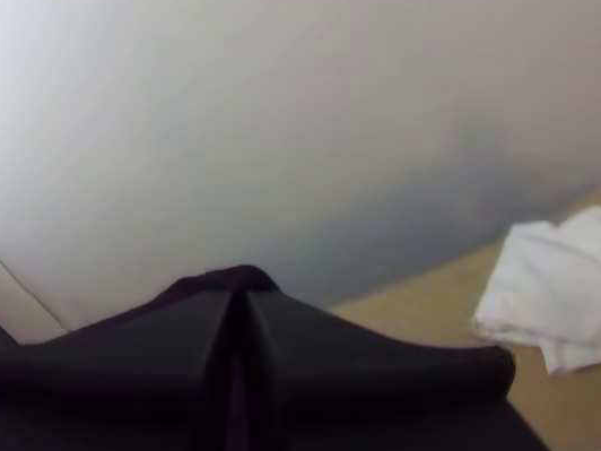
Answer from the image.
Question: Compare point 426,336 with point 440,218: which one is closer to the camera?
Answer: point 426,336

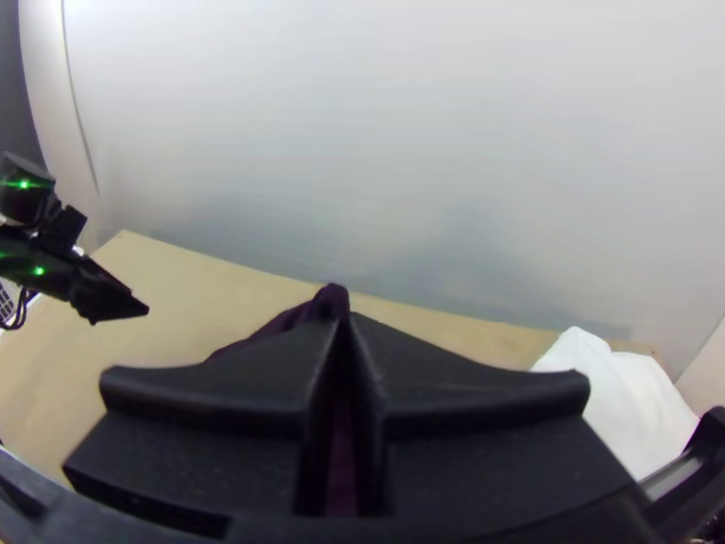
Question: Compare point 428,490 with point 74,190: which one is closer to the camera?
Answer: point 428,490

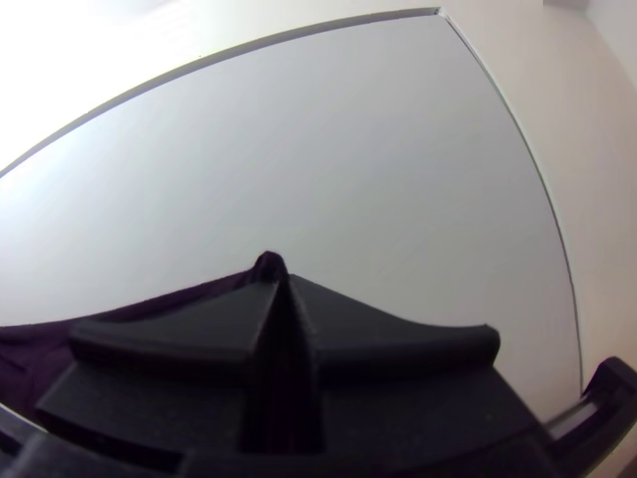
Question: Compare point 345,350 with point 91,105: which one is closer to the camera?
Answer: point 345,350

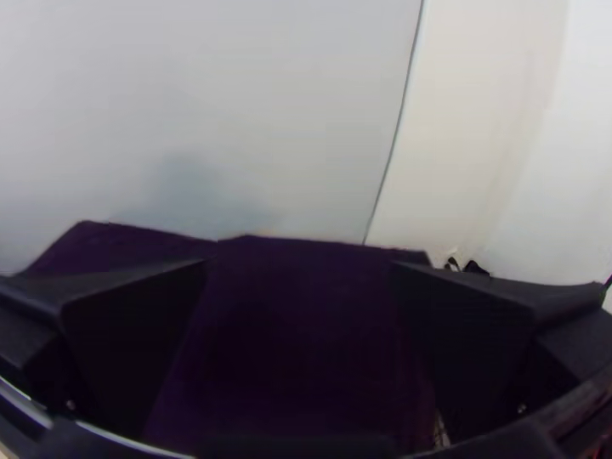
Question: Compare point 76,42 with point 261,38: which one is closer to the camera?
Answer: point 76,42

